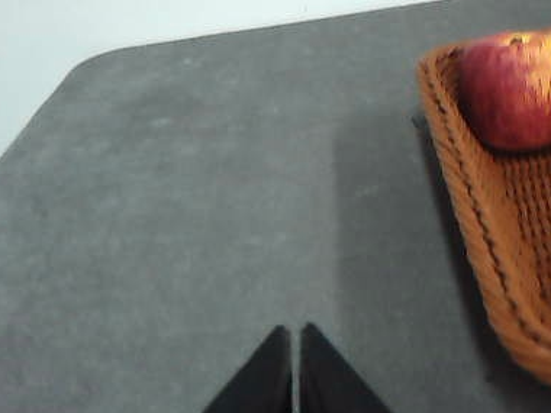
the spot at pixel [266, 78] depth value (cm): 60
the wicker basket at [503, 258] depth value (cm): 25
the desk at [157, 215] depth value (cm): 44
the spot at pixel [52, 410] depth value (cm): 31
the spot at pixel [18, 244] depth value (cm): 44
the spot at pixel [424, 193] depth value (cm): 40
